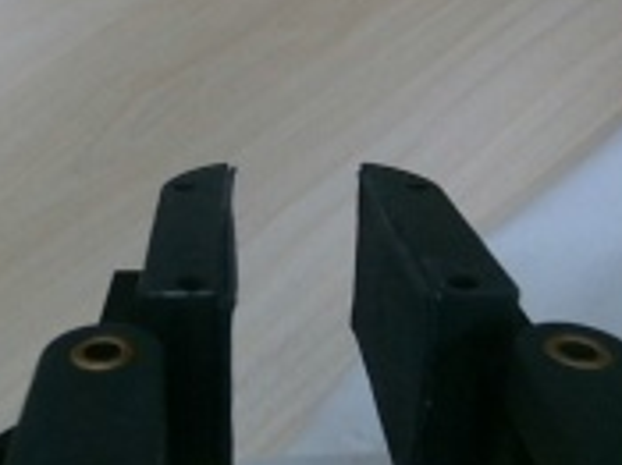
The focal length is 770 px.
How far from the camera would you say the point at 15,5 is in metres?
0.32

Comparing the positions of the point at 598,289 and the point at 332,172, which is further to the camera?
the point at 332,172

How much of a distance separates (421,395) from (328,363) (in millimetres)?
180

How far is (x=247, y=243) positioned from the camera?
0.28 meters

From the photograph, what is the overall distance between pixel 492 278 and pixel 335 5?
0.831 ft

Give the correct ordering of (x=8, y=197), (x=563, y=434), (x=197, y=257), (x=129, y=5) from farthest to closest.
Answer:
(x=129, y=5) > (x=8, y=197) > (x=197, y=257) > (x=563, y=434)

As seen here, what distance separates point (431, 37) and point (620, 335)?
131 mm

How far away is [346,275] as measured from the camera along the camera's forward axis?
0.887ft

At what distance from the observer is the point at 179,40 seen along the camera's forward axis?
309 mm

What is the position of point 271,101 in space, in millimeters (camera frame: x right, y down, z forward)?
(-16, -51, 297)

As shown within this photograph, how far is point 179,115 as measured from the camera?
0.29 meters

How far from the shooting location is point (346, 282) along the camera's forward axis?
10.61 inches

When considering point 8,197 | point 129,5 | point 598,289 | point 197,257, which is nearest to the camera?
point 197,257

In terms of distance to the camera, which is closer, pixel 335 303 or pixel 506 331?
pixel 506 331

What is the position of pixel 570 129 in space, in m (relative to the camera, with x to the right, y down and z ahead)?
(0.094, -0.038, 0.289)

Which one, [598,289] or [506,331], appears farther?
[598,289]

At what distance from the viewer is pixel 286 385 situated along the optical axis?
10.10 inches

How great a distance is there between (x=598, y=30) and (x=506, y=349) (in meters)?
0.26

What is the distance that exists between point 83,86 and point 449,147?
0.14 metres

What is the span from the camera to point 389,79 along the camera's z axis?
300mm

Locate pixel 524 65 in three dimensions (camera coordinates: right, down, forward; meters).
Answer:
(0.081, -0.065, 0.301)

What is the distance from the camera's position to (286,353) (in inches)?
10.24
